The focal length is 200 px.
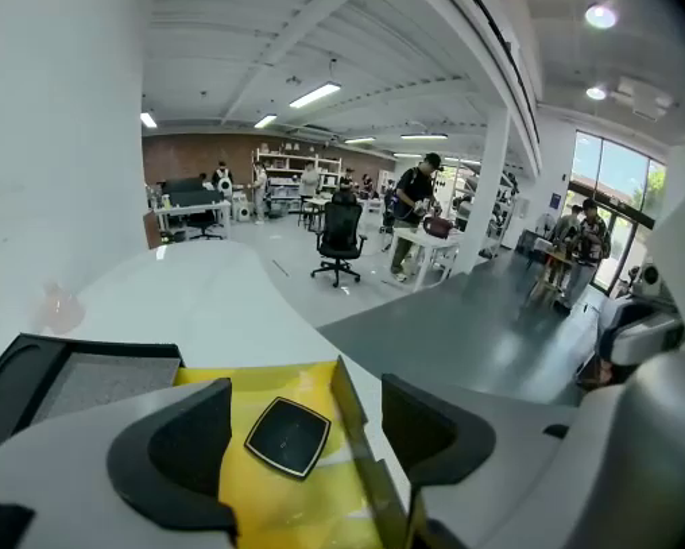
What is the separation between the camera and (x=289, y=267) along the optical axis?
284.0cm

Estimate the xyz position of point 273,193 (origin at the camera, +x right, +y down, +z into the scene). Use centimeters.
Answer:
(-179.9, -218.7, 498.5)

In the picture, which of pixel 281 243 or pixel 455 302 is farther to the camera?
pixel 281 243

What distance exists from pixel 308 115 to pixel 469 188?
12.823ft

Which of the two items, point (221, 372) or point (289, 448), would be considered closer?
point (289, 448)

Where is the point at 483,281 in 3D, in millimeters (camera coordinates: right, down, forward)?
(2111, 91, 2818)

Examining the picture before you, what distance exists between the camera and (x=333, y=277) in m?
2.796

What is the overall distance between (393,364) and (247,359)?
122.0 centimetres

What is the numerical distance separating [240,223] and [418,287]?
4.338m

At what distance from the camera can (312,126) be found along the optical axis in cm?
492.2

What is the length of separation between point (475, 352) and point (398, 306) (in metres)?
0.768

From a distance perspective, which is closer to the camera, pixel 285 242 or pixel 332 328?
pixel 332 328

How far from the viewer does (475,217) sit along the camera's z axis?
8.731 ft

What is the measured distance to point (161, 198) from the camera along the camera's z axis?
8.081 ft

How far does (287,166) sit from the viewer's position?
5.159 meters

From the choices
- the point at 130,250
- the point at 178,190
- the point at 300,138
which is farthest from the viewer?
the point at 300,138

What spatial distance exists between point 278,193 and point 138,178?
14.547 feet

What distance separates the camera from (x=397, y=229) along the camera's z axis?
2536 millimetres

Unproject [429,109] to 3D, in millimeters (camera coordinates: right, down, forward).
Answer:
(1770, -3114, 3229)

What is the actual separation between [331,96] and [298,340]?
14.678ft

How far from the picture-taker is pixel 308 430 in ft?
0.534

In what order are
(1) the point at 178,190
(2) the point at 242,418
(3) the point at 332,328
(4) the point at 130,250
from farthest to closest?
(1) the point at 178,190 > (3) the point at 332,328 > (4) the point at 130,250 > (2) the point at 242,418

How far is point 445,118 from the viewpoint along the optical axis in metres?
3.438
